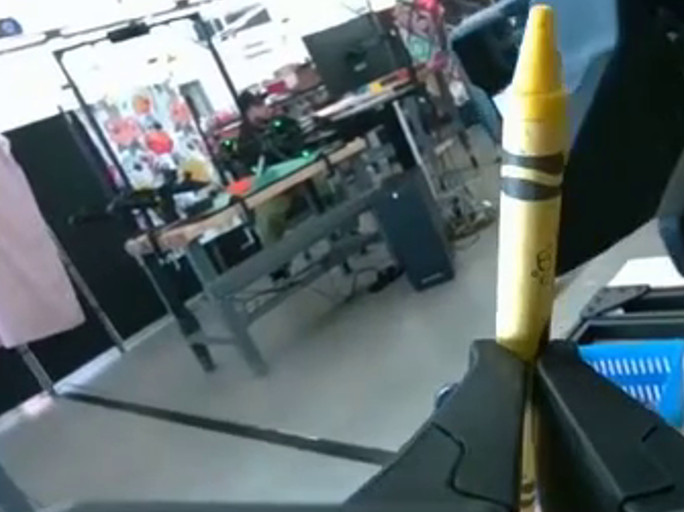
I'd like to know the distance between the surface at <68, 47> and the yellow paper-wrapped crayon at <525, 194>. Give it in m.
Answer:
4.98
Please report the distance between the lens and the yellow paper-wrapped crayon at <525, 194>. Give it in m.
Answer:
0.09
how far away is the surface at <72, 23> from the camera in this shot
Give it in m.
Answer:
4.71
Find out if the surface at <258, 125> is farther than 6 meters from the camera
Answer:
no
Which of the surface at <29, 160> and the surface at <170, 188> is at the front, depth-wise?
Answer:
surface at <170, 188>
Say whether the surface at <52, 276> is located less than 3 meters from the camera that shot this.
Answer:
no
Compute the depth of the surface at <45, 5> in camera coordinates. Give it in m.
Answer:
4.69
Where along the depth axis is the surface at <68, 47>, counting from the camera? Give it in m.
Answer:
4.58
